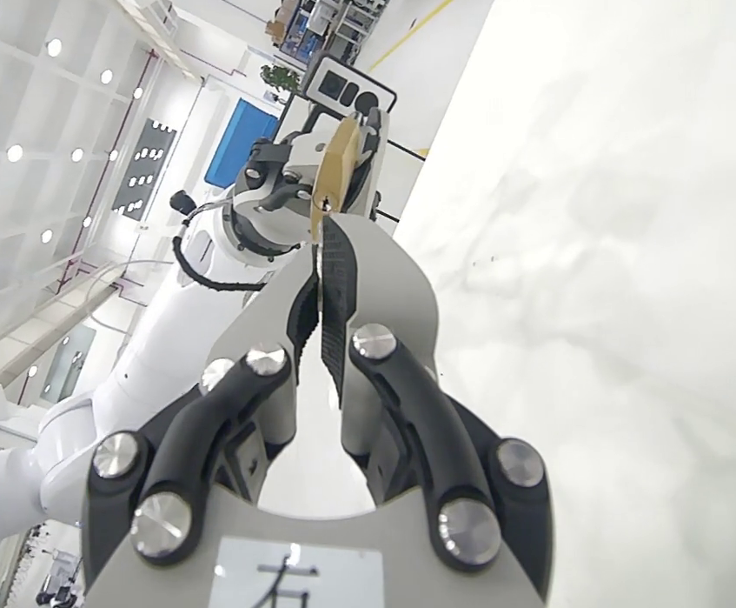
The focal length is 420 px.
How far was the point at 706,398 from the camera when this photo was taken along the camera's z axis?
0.182 m

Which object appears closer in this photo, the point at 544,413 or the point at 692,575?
the point at 692,575

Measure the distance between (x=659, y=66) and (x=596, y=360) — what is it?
0.175 metres

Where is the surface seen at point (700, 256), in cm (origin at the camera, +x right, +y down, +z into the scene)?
(14.7, -2.2, 19.9)

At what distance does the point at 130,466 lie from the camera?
66 millimetres

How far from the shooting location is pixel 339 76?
0.278 metres

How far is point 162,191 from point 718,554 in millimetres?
6144

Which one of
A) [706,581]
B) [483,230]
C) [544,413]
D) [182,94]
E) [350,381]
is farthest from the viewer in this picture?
[182,94]

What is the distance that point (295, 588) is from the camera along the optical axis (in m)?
0.055

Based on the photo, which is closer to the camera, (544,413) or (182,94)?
(544,413)

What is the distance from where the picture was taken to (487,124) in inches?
16.21

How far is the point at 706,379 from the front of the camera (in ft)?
0.604

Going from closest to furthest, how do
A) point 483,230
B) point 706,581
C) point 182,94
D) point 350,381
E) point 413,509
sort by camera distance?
point 413,509, point 350,381, point 706,581, point 483,230, point 182,94

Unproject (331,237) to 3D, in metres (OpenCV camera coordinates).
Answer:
(-0.009, -0.019, 0.117)

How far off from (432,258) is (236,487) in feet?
1.224

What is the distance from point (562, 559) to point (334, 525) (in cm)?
20.2

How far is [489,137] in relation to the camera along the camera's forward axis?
0.400m

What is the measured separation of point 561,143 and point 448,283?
0.464 ft

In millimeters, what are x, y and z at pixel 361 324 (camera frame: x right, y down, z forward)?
(0, 5, 96)

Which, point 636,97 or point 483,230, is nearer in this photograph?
point 636,97

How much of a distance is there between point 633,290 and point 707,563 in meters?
0.116

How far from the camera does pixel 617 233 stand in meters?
0.243

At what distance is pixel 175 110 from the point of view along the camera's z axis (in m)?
5.164
